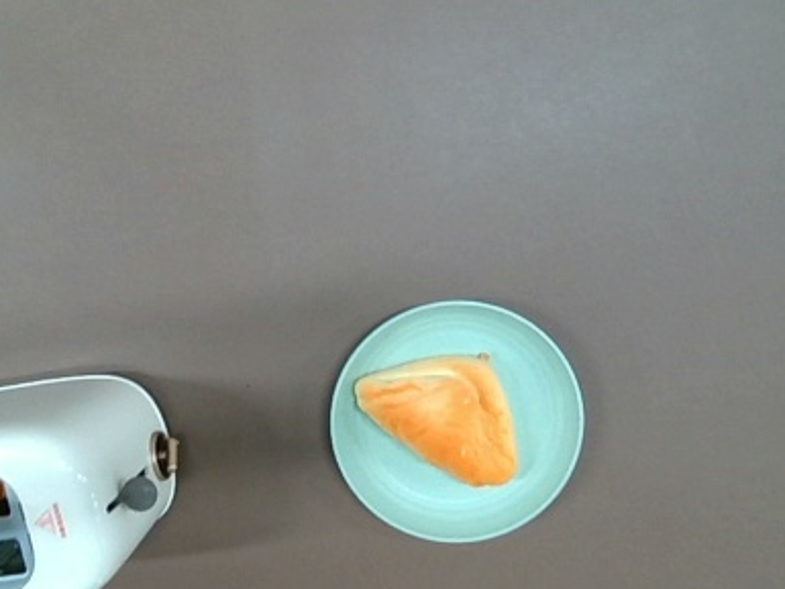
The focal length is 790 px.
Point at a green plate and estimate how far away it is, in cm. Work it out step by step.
Location: (404, 492)
Opposite edges: (331, 421), (582, 421)
Size in pixels = 582 - 331 = 251 px
Physical size: about 20.0 cm
Depth = focal length * physical size / size in pixels = 790 * 20.0 / 251 = 62.9 cm
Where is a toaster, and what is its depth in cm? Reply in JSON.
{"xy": [78, 449], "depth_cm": 51.6}
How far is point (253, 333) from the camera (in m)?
0.642
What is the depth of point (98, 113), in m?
0.614
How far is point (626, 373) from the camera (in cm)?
63.1
